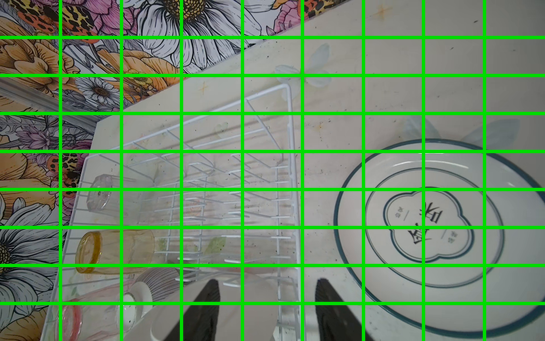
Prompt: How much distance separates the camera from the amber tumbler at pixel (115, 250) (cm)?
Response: Around 32 centimetres

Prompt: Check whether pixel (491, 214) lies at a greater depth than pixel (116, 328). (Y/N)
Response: N

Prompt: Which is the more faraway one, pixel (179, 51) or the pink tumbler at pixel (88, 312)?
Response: Pixel (179, 51)

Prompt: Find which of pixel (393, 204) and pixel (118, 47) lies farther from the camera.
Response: Pixel (118, 47)

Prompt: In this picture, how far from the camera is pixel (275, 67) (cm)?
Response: Around 38 centimetres

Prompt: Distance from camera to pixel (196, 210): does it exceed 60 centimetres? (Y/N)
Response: N

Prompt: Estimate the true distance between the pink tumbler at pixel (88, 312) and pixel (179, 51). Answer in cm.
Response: Around 52 centimetres

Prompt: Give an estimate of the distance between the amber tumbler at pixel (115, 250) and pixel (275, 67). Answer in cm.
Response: Around 42 centimetres

